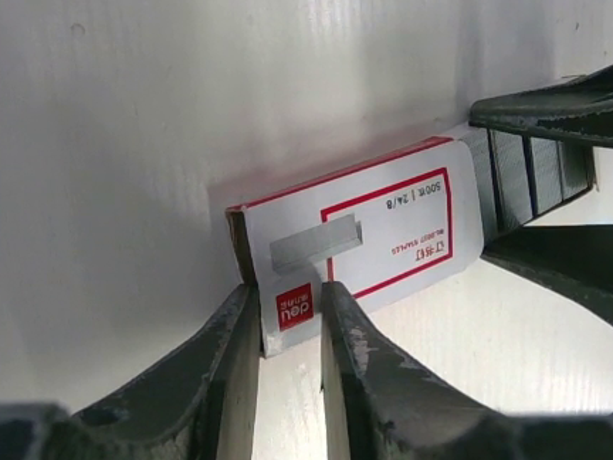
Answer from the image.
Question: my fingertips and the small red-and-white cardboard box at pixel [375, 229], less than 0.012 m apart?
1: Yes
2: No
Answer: 2

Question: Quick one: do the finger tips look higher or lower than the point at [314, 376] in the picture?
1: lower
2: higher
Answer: 2

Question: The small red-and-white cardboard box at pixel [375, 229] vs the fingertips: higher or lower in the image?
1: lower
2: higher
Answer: 2

